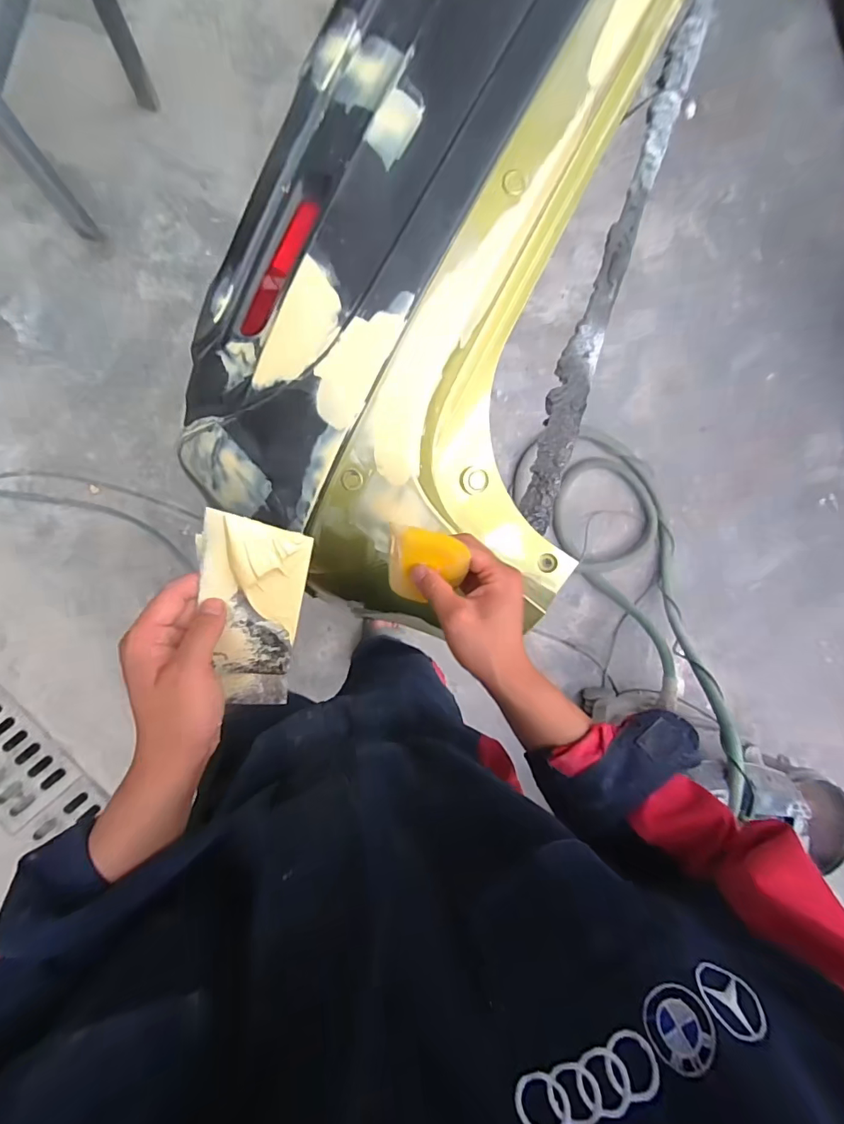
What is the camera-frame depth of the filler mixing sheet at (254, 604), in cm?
37.2
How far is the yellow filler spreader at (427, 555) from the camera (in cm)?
43.0
